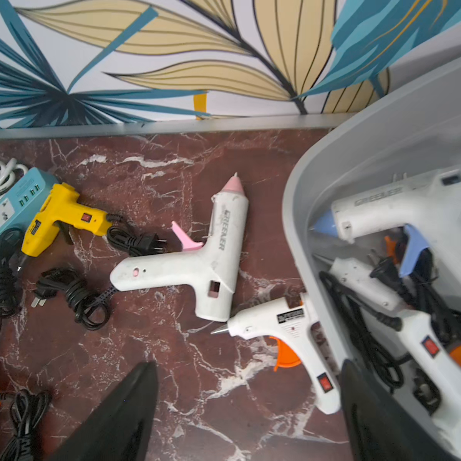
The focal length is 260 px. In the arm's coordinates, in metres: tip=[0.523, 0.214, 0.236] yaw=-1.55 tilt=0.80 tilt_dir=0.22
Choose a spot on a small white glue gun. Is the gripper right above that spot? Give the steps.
Small white glue gun: at (282, 323)
Where the gripper would land: (283, 338)
Offset right in the picture: about -0.001 m
Offset up in the picture: about 0.014 m
Picture right, in the arm's axes = (cos(yaw), sin(yaw)) = (cos(-1.55), sin(-1.55)) = (0.021, -1.000)
Picture up, in the arm's axes = (-sin(yaw), cos(yaw)) = (1.000, 0.021)
Move = offset right * picture right + offset up * picture up = -0.001 * (0.021, -1.000) + 0.014 * (1.000, 0.021) = (0.014, 0.001) m
Target = tip + move = (0.523, 0.214) + (0.014, 0.001) = (0.537, 0.215) m
Distance to move = sqrt(0.014^2 + 0.001^2) = 0.014 m
Lined up (within 0.02 m)? 0.014 < 0.02, so yes
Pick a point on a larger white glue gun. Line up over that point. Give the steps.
Larger white glue gun: at (199, 260)
Where the gripper would land: (283, 338)
Offset right in the picture: about -0.090 m
Offset up in the picture: about 0.077 m
Picture right, in the arm's axes = (cos(yaw), sin(yaw)) = (cos(-1.55), sin(-1.55)) = (0.021, -1.000)
Picture up, in the arm's axes = (-sin(yaw), cos(yaw)) = (1.000, 0.021)
Move = offset right * picture right + offset up * picture up = -0.090 * (0.021, -1.000) + 0.077 * (1.000, 0.021) = (0.075, 0.092) m
Target = tip + move = (0.523, 0.214) + (0.075, 0.092) = (0.598, 0.306) m
Distance to move = sqrt(0.075^2 + 0.092^2) = 0.119 m
Lined up to begin with (within 0.02 m)? 0.119 >= 0.02, so no
